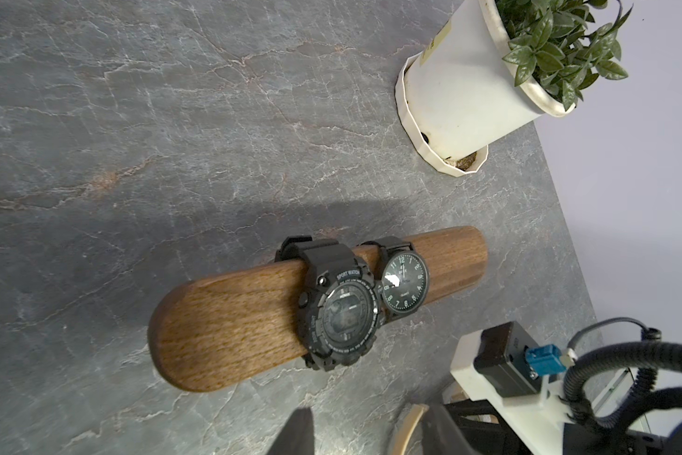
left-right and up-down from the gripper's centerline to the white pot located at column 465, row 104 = Right by 0.111 m and up by 0.064 m.
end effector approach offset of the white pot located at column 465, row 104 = 0.303 m.
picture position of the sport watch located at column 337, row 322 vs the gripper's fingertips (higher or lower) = Higher.
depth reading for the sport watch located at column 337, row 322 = 0.169 m.
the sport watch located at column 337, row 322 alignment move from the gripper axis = Left by 0.013 m and down by 0.022 m.
